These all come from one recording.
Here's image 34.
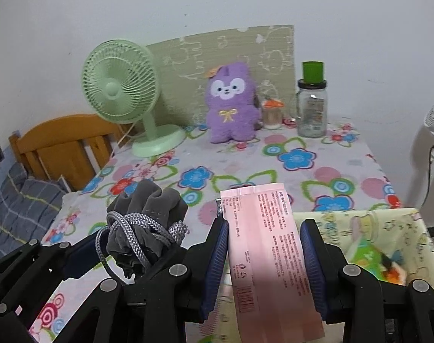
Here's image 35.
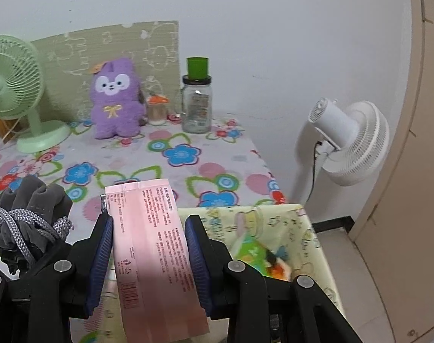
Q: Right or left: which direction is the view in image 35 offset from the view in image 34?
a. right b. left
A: a
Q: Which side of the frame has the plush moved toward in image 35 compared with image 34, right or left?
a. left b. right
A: a
